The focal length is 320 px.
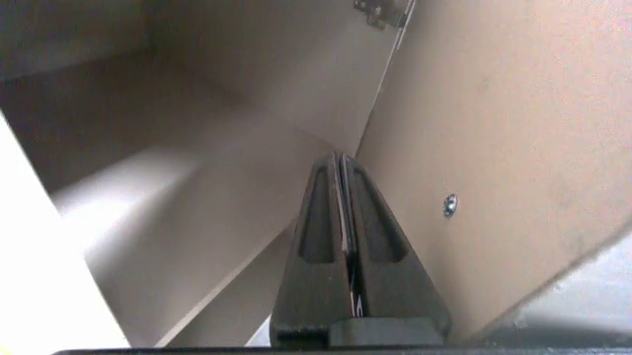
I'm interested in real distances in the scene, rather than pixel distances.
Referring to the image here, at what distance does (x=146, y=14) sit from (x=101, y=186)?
0.40 meters

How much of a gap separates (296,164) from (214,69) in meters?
0.27

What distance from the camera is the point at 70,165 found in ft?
1.29

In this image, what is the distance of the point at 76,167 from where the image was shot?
0.40m

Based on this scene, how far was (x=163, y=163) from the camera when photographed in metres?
0.44

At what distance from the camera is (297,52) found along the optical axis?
499mm

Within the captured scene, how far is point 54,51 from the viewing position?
0.52m

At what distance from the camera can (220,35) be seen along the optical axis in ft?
1.82

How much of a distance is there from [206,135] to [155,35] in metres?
0.29

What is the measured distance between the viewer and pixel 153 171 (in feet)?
1.39

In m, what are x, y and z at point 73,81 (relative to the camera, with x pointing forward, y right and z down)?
(0.521, -0.399, -0.167)

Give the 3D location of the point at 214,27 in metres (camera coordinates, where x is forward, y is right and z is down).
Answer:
(0.551, -0.175, -0.270)

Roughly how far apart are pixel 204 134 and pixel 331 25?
0.821 ft

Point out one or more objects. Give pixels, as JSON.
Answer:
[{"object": "bare shelf", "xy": [168, 207]}]

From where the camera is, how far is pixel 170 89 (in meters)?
0.57
